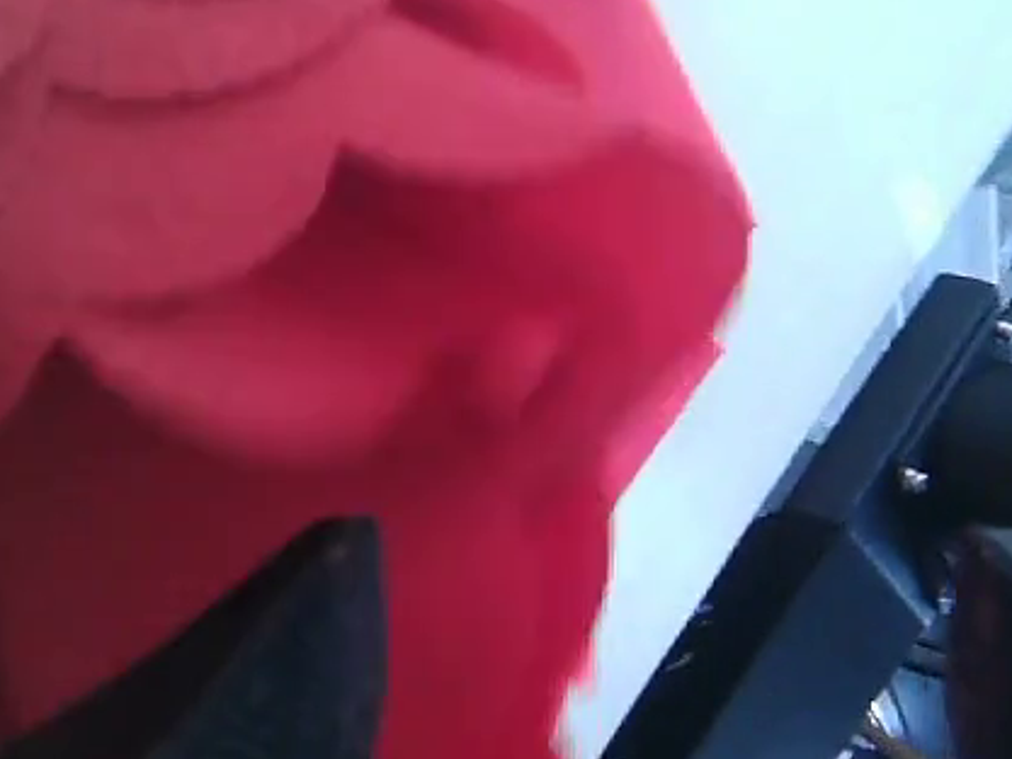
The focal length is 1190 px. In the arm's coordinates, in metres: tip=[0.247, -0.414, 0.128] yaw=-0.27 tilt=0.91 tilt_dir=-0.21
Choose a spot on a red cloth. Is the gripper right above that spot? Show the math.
Red cloth: at (166, 20)
Spot straight below the gripper: (55, 339)
Gap right in the picture ≈ 0.018 m
Gap up in the picture ≈ 0.051 m
Picture right, in the arm's axes = (cos(yaw), sin(yaw)) = (cos(-0.27), sin(-0.27)) = (0.964, -0.267)
Picture up, in the arm's axes = (-sin(yaw), cos(yaw)) = (0.267, 0.964)
Move = gap right · picture right + gap up · picture up = 0.018 · (0.964, -0.267) + 0.051 · (0.267, 0.964) = (0.031, 0.044) m
New position = tip + move = (0.247, -0.414) + (0.031, 0.044) = (0.278, -0.370) m
Distance to move = √(0.031² + 0.044²) = 0.054 m
Lined up (within 0.02 m)? 0.054 ≥ 0.02, so no
